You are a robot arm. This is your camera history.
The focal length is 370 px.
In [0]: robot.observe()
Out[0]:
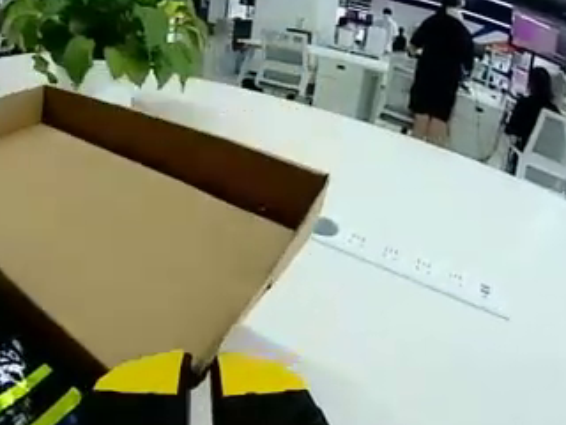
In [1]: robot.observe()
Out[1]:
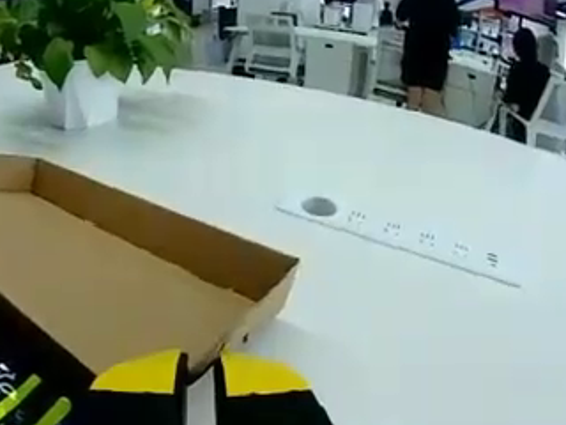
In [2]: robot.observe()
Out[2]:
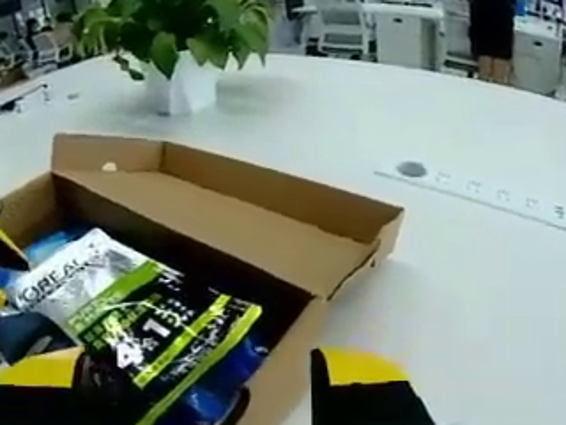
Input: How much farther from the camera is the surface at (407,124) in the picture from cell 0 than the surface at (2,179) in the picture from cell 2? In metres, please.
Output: 2.32 meters
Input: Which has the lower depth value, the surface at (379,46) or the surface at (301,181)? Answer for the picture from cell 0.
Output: The surface at (301,181)
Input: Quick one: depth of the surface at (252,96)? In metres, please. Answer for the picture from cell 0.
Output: About 0.99 meters
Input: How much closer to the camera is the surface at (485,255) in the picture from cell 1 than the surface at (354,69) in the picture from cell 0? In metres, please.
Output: 2.46 meters
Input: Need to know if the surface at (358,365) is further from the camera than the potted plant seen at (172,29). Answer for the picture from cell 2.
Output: Nope
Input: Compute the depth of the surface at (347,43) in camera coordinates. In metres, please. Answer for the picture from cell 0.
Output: About 5.17 meters
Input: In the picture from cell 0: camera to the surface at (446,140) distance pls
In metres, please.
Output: About 2.60 meters
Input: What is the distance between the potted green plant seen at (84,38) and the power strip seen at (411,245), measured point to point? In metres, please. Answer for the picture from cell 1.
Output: About 0.53 meters
